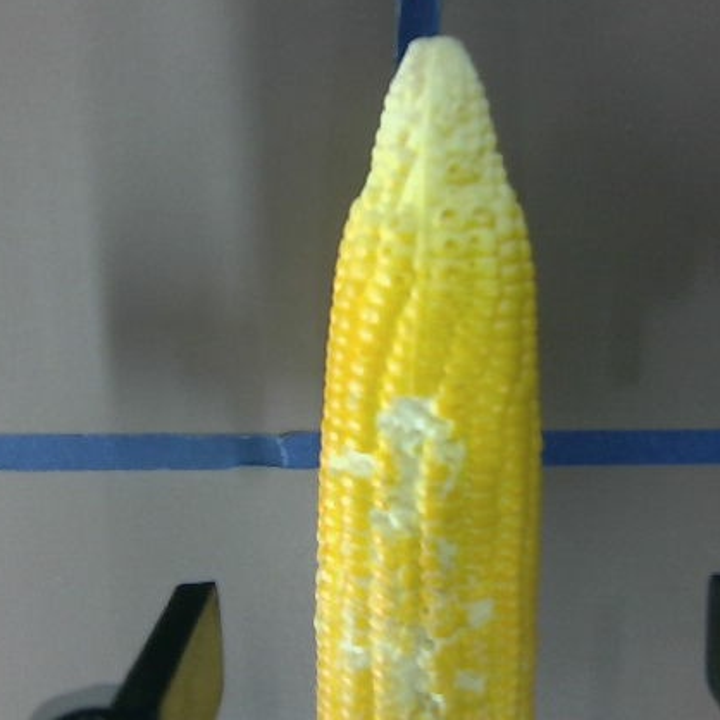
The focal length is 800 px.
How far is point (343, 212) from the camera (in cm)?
19.3
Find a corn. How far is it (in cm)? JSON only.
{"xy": [434, 412], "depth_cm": 14.9}
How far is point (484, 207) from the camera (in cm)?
14.9
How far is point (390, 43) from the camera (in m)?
0.183
